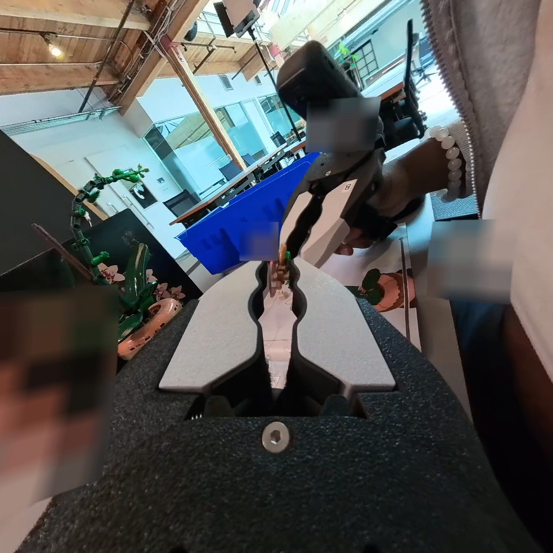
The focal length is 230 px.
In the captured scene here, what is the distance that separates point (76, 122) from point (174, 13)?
7.845ft

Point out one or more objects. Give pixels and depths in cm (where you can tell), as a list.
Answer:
- dark box [125, 236]: 35.0 cm
- blue bin [239, 215]

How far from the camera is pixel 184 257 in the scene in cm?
486.4

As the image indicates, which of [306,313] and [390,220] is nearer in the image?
[306,313]

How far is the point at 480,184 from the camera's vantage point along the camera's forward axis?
20.4cm

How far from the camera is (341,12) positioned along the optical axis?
446.2cm

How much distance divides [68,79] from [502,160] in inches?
228.37

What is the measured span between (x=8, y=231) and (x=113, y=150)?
5459 mm

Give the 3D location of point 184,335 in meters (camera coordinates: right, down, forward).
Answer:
(-0.032, 0.020, 0.079)

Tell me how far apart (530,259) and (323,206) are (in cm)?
13.2

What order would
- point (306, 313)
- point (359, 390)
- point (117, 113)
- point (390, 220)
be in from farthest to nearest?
point (117, 113) > point (390, 220) > point (306, 313) > point (359, 390)

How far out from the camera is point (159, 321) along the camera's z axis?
0.25 metres

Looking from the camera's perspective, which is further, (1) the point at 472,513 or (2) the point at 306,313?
(2) the point at 306,313

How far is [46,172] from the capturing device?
40.9 cm

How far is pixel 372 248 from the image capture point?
0.27 metres

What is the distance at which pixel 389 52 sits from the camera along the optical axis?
4511 mm

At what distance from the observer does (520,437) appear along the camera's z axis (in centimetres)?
10.9

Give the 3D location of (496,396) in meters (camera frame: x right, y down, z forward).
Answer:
(0.116, 0.063, 0.122)
